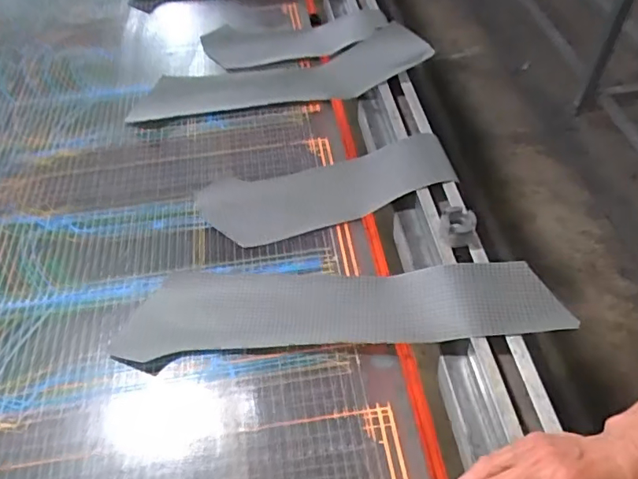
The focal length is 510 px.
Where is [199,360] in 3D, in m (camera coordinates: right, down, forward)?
(-0.124, 0.125, 0.524)

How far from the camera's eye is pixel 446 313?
1.701 feet

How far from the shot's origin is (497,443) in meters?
0.458

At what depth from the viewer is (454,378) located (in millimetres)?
497

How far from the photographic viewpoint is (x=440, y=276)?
0.546 meters

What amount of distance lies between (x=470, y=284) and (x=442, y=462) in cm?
32.9

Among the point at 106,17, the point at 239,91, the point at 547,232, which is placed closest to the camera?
the point at 239,91

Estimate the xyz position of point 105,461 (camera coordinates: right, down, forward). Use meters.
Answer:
(-0.196, 0.204, 0.465)

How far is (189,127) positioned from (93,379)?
0.405m

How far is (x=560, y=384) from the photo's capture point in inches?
49.60

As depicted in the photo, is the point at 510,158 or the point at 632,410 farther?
the point at 510,158

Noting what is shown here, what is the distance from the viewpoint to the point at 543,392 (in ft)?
1.502

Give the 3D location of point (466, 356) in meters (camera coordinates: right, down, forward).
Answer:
(0.149, 0.118, 0.510)

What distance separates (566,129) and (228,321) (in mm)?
1616

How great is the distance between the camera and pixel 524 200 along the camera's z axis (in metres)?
1.583

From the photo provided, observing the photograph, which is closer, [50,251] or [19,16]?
[50,251]

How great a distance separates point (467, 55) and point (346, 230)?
1735mm

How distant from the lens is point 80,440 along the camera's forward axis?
478 mm

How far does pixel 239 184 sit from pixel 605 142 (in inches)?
59.01

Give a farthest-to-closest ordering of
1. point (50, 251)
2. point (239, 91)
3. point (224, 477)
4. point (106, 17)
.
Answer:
1. point (106, 17)
2. point (239, 91)
3. point (50, 251)
4. point (224, 477)

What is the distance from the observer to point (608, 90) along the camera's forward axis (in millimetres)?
1728

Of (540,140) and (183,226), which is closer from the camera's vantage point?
(183,226)

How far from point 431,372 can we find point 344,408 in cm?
30.8
